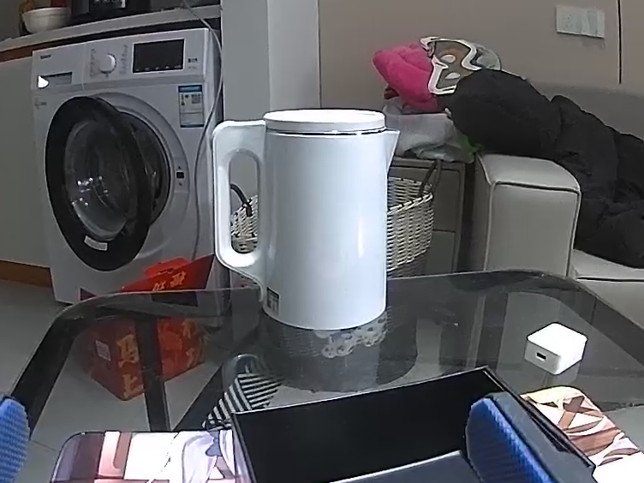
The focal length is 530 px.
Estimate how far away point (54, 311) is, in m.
1.623
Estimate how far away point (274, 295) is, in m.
0.574
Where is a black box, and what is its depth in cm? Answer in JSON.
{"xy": [325, 472], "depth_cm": 31.2}
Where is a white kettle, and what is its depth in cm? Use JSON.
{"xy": [316, 263], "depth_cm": 54.0}
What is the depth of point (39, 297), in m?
1.737
